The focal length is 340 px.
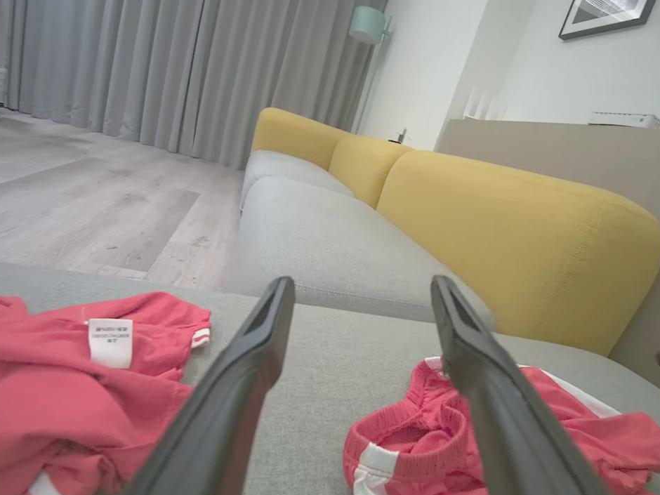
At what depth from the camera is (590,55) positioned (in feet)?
4.408

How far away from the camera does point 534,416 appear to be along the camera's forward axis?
0.057 metres

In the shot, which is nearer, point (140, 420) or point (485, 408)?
point (485, 408)

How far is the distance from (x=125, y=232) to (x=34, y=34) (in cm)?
268.0

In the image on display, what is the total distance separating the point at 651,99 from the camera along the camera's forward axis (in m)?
1.074

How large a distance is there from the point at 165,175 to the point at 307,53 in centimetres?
184.7

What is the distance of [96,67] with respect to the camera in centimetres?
300.7

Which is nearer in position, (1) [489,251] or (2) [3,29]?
(1) [489,251]

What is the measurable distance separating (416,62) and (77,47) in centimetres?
273.9

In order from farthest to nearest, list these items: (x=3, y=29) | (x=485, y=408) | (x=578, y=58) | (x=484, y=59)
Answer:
(x=3, y=29)
(x=484, y=59)
(x=578, y=58)
(x=485, y=408)

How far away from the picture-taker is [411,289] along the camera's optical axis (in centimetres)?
69.8

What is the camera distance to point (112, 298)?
36.0 centimetres

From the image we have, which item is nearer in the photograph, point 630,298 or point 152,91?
point 630,298

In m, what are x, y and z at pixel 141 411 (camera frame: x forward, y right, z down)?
(0.208, -0.112, 0.098)

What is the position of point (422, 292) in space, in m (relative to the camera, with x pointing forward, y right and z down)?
(0.699, 0.193, 0.094)

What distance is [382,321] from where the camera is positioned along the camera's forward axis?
0.466m

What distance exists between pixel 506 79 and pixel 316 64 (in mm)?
2060

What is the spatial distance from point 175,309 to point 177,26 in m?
3.520

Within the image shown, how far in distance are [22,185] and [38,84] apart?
2.069 meters

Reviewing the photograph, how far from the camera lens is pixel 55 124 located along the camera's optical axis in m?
2.929

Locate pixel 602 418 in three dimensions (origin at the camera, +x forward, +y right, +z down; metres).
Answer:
(0.304, 0.271, 0.171)

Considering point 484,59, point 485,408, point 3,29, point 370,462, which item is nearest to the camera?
point 485,408

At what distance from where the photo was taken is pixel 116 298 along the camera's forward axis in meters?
0.360
